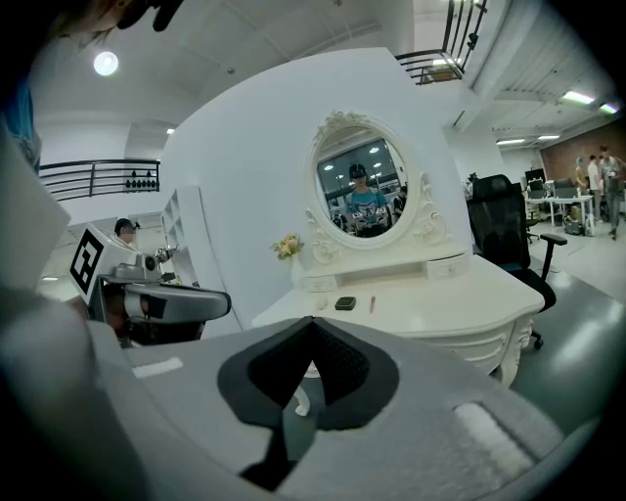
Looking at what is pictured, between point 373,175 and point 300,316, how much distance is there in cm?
70.5

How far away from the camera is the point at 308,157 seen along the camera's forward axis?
0.714 m

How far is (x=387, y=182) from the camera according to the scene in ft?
2.039

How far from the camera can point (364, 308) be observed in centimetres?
46.4

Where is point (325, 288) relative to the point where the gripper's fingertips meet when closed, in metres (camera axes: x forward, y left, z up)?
(0.579, -0.066, -0.142)

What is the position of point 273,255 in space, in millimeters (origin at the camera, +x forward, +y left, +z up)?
(1005, 274, -60)

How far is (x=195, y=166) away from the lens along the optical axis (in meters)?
1.348

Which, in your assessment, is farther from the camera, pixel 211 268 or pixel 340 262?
pixel 211 268

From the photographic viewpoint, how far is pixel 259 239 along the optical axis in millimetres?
1036

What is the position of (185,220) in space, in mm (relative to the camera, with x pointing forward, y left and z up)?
(1181, 1254, 261)

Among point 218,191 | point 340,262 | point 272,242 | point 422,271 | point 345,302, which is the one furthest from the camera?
point 218,191

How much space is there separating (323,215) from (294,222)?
19.5 centimetres

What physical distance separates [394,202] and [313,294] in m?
0.589

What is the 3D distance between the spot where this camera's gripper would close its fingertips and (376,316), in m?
0.390

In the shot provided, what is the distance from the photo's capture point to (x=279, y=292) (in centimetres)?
105.7

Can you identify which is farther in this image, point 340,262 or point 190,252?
point 190,252

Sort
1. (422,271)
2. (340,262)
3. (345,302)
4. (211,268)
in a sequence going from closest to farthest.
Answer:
(345,302) → (422,271) → (340,262) → (211,268)

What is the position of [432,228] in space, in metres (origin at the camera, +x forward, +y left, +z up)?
(0.536, -0.520, 0.081)

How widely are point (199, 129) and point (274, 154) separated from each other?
1457 millimetres

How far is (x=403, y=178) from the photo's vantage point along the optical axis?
58.3 centimetres

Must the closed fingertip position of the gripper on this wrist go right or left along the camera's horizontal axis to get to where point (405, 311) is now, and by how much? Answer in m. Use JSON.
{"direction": "right", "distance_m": 0.280}

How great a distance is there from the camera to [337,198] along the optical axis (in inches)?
29.27

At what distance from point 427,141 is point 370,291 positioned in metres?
0.719

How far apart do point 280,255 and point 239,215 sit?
1.873 ft

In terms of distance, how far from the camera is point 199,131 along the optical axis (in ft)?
4.053

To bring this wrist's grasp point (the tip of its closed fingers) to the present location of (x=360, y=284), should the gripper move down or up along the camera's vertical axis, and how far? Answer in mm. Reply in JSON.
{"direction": "down", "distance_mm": 121}

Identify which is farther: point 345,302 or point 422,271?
point 422,271
